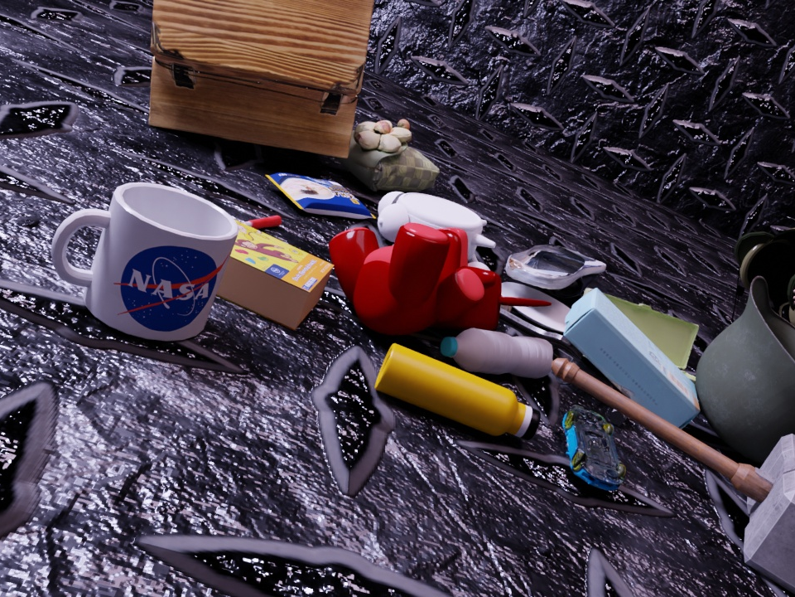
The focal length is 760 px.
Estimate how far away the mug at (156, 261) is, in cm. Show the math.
Endpoints: (56, 229), (218, 287)
True span: about 13.1 cm
Apparent span = sqrt((218 - 56)^2 + (287 - 229)^2) = 172 px
Distance = focal length * true span / apparent span = 760 * 13.1 / 172 = 57.9 cm
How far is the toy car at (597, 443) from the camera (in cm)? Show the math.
Endpoints: (578, 405), (604, 490)
True span: about 8.1 cm
Apparent span = sqrt((604 - 578)^2 + (490 - 405)^2) = 89 px
Distance = focal length * true span / apparent span = 760 * 8.1 / 89 = 69.2 cm
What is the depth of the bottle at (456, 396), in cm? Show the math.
Endpoints: (381, 365), (537, 427)
True span: about 14.7 cm
Apparent span = sqrt((537 - 381)^2 + (427 - 365)^2) = 168 px
Distance = focal length * true span / apparent span = 760 * 14.7 / 168 = 66.5 cm
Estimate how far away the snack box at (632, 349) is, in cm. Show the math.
Endpoints: (573, 303), (692, 419)
True span: about 19.0 cm
Apparent span = sqrt((692 - 573)^2 + (419 - 303)^2) = 166 px
Distance = focal length * true span / apparent span = 760 * 19.0 / 166 = 87.0 cm
